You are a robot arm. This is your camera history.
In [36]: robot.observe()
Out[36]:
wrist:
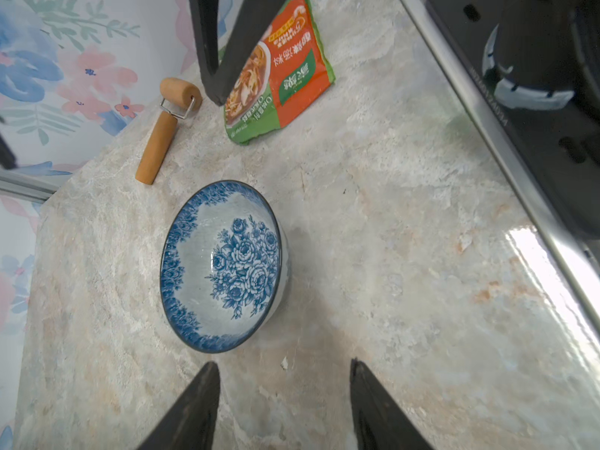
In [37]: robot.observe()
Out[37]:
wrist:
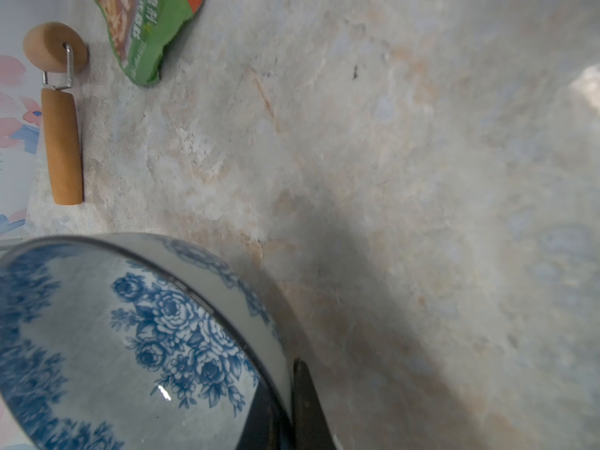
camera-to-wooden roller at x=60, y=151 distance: 8.3 in
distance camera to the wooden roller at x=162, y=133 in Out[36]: 12.5 in
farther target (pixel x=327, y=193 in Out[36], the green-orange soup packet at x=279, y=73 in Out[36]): The green-orange soup packet at x=279, y=73 in Out[36]
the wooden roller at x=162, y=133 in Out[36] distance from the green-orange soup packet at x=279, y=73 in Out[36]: 6.7 in
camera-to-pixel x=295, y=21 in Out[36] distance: 10.3 in
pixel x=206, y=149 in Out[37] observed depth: 5.3 in
